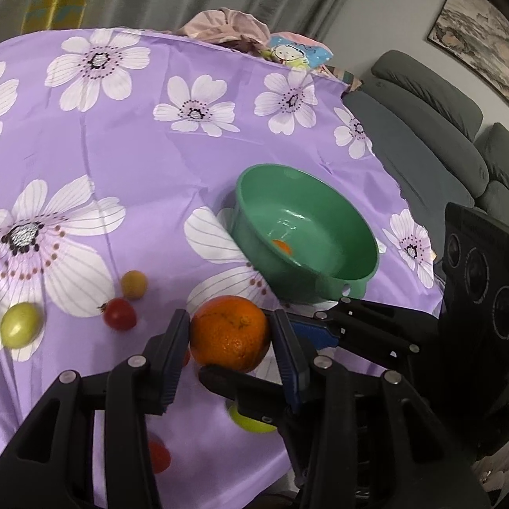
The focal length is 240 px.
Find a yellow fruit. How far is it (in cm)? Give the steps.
Location: (133, 284)
Edge pixels: (132, 270), (137, 300)
Size in the image = √((137 − 132)² + (300 − 270)²) = 30 px
True size ≈ 2.8 cm
Distance from the camera = focal length × true size / size in the image = 240 × 2.8 / 30 = 22.4 cm
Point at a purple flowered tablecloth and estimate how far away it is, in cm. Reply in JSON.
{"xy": [115, 137], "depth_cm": 37.2}
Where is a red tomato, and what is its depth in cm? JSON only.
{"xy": [120, 313], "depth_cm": 18.5}
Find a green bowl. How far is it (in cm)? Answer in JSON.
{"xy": [330, 219], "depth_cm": 36.4}
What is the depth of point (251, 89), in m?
0.594
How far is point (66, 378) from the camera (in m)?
0.060
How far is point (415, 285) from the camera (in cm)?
46.8
